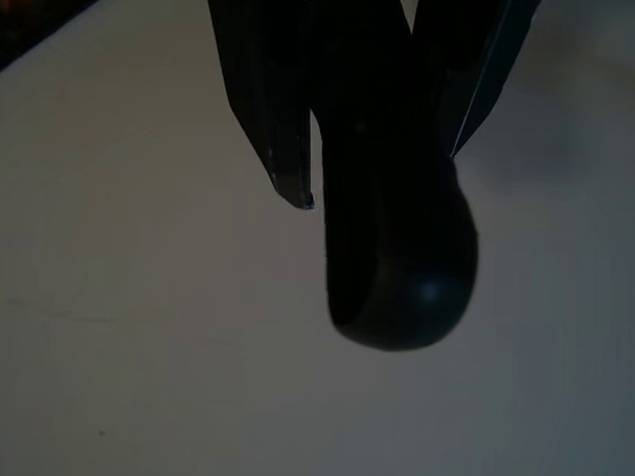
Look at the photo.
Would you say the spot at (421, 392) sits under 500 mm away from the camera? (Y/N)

Y

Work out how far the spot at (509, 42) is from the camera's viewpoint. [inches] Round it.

roughly 3 in

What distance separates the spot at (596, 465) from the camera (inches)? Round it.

roughly 7 in

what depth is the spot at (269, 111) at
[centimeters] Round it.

roughly 7 cm

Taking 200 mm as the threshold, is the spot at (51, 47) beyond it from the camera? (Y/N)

Y

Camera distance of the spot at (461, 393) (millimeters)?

roughly 187 mm

